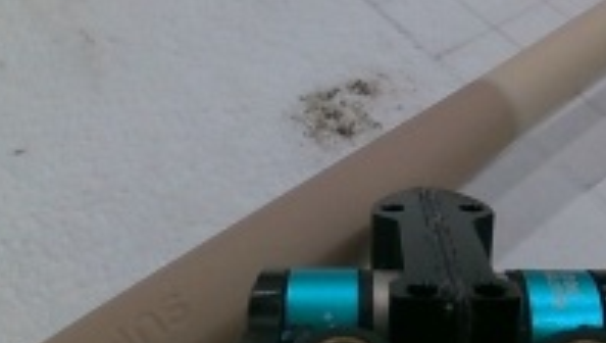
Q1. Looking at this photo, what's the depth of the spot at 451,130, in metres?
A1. 0.122 m

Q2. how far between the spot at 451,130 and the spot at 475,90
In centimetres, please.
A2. 2.4 cm

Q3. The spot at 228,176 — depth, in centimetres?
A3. 13.8 cm

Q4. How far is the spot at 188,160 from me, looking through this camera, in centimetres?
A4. 14.1 cm

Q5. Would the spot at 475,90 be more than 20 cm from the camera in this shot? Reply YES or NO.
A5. NO

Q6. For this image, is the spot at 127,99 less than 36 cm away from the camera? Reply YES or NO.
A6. YES

